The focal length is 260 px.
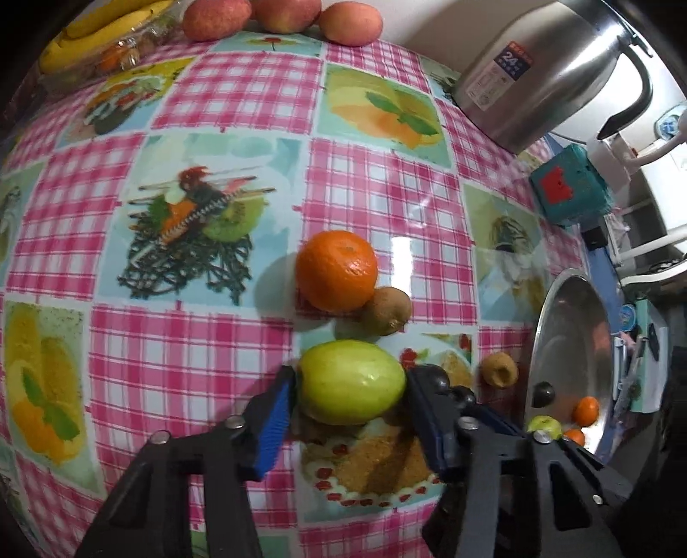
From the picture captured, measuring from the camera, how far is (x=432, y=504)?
134 millimetres

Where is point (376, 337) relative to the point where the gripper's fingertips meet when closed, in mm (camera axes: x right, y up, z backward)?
(16, 16, -12)

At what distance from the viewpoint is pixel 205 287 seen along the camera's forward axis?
0.392ft

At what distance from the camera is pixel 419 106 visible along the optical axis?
0.638 ft

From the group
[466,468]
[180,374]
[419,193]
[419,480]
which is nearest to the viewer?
[466,468]

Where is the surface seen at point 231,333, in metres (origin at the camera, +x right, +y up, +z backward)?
(-0.057, -0.015, -0.120)

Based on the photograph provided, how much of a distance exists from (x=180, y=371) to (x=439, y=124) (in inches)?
10.96

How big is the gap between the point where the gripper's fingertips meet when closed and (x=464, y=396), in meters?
0.070

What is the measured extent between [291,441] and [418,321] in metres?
0.098

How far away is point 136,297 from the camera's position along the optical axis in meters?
0.106

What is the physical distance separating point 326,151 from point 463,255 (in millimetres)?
119

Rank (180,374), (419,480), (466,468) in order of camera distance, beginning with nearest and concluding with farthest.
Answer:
(466,468) → (180,374) → (419,480)

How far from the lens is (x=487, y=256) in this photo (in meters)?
0.181

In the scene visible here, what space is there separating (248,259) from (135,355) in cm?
8.1

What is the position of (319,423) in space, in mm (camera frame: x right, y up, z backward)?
(-15, -62, -126)

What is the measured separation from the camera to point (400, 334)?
5.81 inches

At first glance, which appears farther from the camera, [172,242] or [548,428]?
[548,428]

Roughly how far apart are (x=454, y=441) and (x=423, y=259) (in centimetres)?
11.7

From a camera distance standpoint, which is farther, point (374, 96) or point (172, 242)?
point (374, 96)

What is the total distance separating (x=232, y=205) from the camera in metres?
0.130

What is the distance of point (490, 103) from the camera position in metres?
0.192

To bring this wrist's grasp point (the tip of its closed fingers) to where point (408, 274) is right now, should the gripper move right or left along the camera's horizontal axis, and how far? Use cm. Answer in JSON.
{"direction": "right", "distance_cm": 3.7}

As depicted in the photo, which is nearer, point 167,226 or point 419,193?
point 167,226

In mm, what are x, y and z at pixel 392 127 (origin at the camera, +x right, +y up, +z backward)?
(36, 140, -176)

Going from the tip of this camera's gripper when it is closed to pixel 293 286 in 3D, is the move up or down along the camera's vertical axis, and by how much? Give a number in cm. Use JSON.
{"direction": "up", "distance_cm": 4.3}

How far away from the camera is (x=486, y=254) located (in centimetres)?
18.1

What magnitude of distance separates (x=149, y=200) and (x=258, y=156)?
7.3 cm
